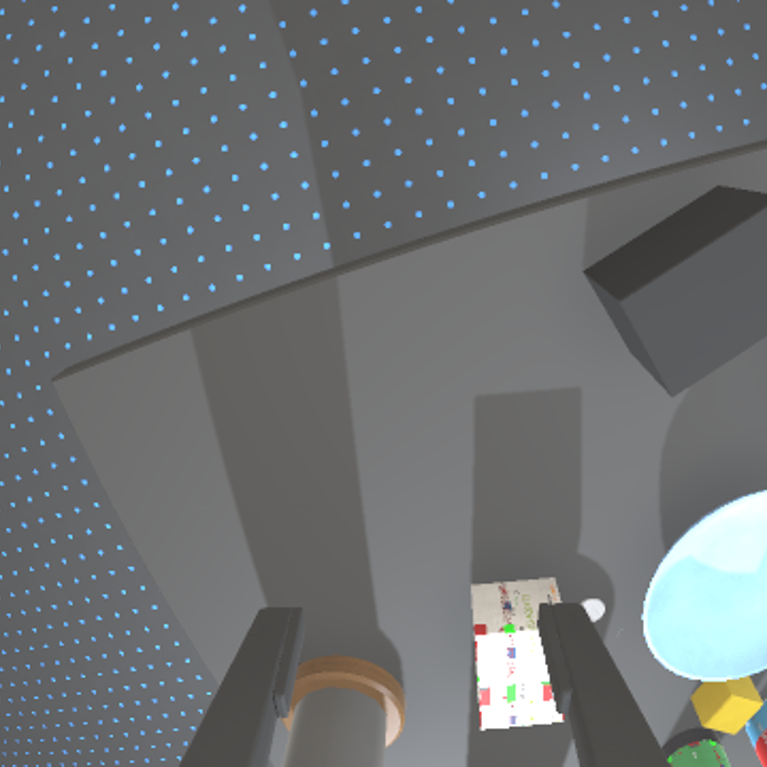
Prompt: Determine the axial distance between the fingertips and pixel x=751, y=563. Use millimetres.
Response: About 239 millimetres along the axis.

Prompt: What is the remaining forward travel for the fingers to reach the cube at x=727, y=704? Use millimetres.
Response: I'd say 207 millimetres.

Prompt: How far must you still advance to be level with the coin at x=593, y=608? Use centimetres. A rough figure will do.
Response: Around 24 centimetres to go.

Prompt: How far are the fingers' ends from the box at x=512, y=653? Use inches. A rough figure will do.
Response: Looks like 11 inches.

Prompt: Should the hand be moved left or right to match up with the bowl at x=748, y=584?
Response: Right, no doubt.

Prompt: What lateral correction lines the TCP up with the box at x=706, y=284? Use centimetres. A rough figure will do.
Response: Around 13 centimetres to the right.

